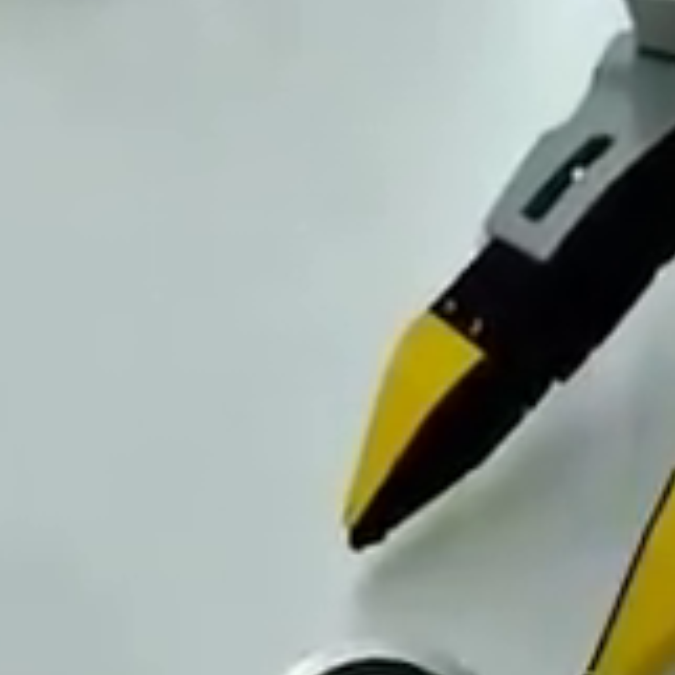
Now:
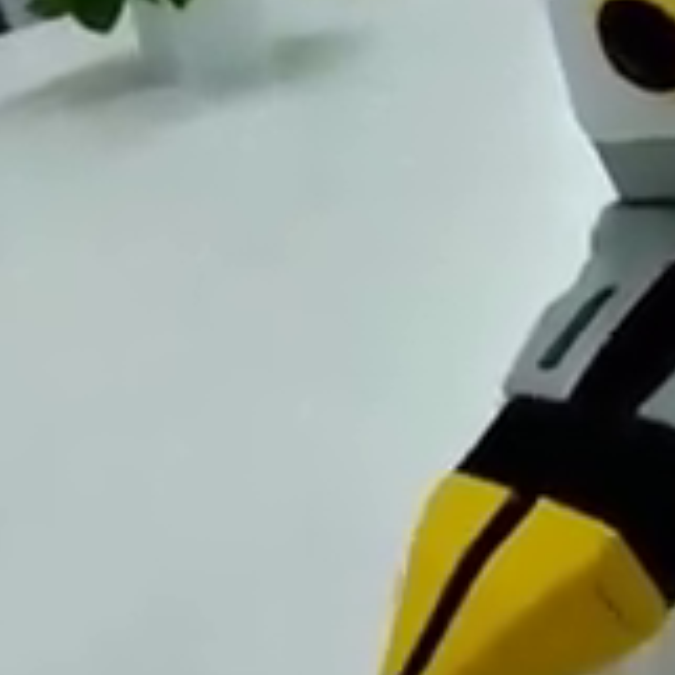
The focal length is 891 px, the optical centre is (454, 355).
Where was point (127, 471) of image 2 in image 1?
[81, 346]
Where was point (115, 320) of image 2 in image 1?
[67, 182]
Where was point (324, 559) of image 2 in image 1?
[313, 451]
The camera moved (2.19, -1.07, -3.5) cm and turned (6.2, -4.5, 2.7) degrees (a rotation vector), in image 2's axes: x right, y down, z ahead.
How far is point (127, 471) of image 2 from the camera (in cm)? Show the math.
In image 1: (81, 346)
Lens distortion: too large to triangulate
Estimated depth ≈ 29.1 cm
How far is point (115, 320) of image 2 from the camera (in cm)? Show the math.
In image 1: (67, 182)
Lens distortion: too large to triangulate
Estimated depth ≈ 38.4 cm
